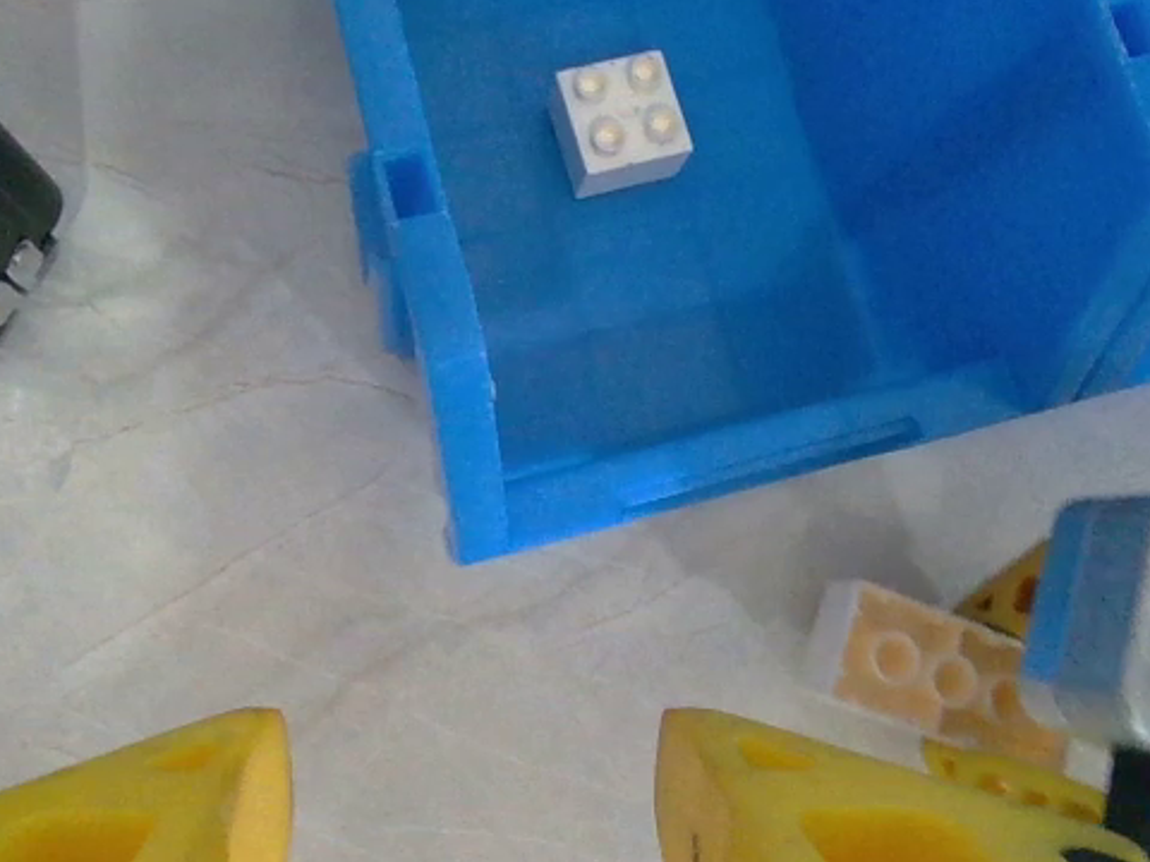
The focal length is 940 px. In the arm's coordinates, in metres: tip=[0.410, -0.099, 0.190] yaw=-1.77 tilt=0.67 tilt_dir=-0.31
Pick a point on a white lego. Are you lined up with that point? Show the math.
White lego: pixel (619, 125)
Spot straight below the gripper: (415, 665)
Gap right in the picture ≈ 0.054 m
Gap up in the picture ≈ 0.145 m
Picture right, in the arm's axes = (cos(yaw), sin(yaw)) = (cos(-1.77), sin(-1.77)) = (-0.198, -0.980)
Picture up, in the arm's axes = (-sin(yaw), cos(yaw)) = (0.980, -0.198)
Move = gap right · picture right + gap up · picture up = 0.054 · (-0.198, -0.980) + 0.145 · (0.980, -0.198) = (0.131, -0.082) m
Target = tip + move = (0.410, -0.099) + (0.131, -0.082) = (0.541, -0.181) m
Length of the move = √(0.131² + (-0.082)²) = 0.155 m
Lined up (within 0.02 m)? 0.155 ≥ 0.02, so no
